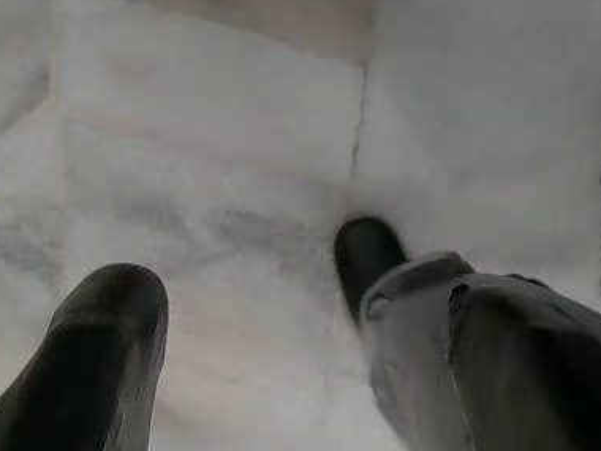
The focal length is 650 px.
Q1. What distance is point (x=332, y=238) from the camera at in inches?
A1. 25.2

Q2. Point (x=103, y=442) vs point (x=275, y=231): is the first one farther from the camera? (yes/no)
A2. no

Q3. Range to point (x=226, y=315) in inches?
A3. 25.6

